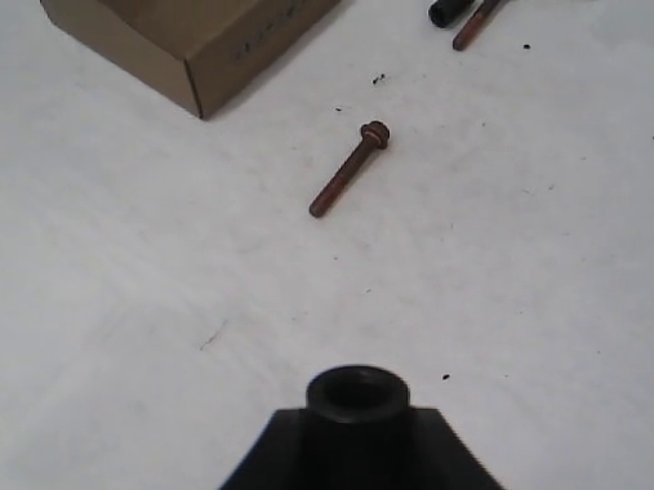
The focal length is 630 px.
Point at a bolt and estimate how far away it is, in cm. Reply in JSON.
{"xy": [376, 134], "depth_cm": 40.3}
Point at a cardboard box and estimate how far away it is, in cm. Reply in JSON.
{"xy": [195, 50], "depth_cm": 38.5}
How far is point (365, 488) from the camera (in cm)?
10.5
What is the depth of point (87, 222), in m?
0.387
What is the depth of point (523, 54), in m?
0.453
